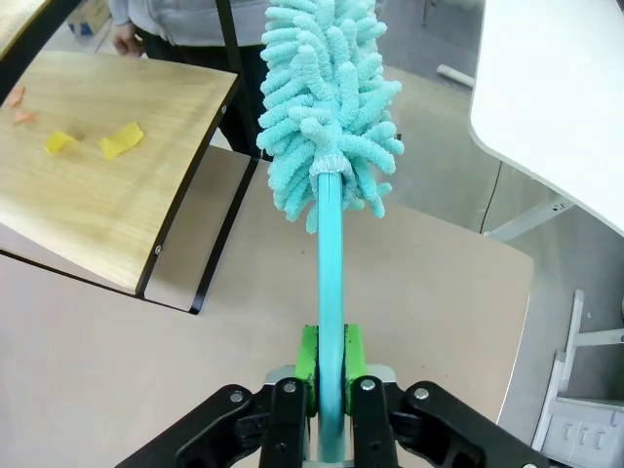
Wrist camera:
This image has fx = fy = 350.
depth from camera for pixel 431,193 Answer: 1406 mm
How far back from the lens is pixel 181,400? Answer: 355 mm
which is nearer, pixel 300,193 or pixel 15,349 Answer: pixel 300,193
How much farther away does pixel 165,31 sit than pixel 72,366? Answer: 89 mm
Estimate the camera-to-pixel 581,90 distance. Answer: 532 mm
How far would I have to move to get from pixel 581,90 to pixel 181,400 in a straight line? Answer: 894 mm
